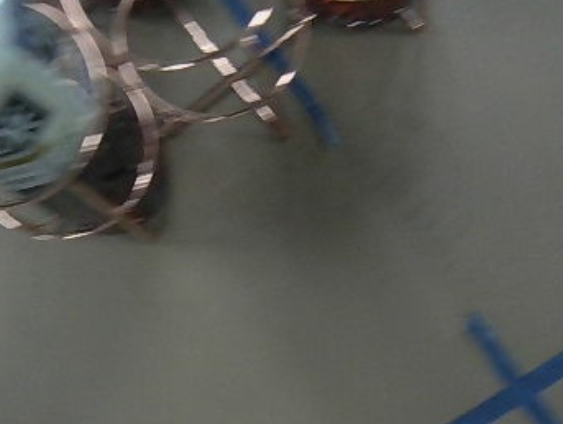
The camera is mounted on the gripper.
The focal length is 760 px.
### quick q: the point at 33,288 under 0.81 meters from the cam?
Yes

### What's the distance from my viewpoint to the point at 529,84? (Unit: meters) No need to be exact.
0.38 meters

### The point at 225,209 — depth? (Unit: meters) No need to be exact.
0.39 meters

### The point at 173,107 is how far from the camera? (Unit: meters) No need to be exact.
0.39 meters

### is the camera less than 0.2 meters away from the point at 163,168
No

